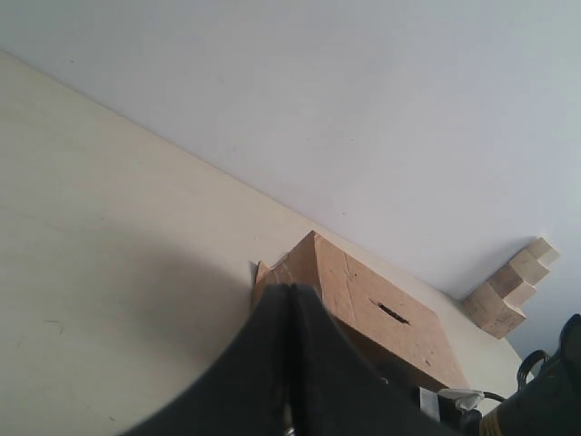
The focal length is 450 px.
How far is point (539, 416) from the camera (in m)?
0.29
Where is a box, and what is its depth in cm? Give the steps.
Location: (388, 326)
Edges: (277, 264), (454, 355)
Apparent size = √((454 - 277)² + (355 - 264)²) = 199 px
Actual size ≈ 20.8 cm
Distance from the camera = focal length · actual size / apparent size = 450 · 20.8 / 199 = 47.0 cm
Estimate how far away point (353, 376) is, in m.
0.07
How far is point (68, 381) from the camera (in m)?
0.30
